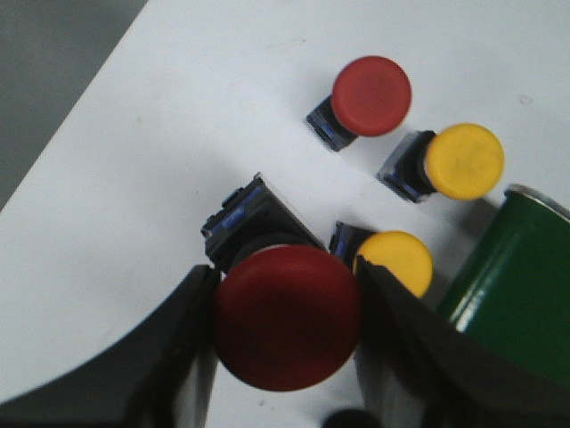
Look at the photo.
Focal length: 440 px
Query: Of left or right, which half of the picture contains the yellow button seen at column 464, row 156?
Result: right
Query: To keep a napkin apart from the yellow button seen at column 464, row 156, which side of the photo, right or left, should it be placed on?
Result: left
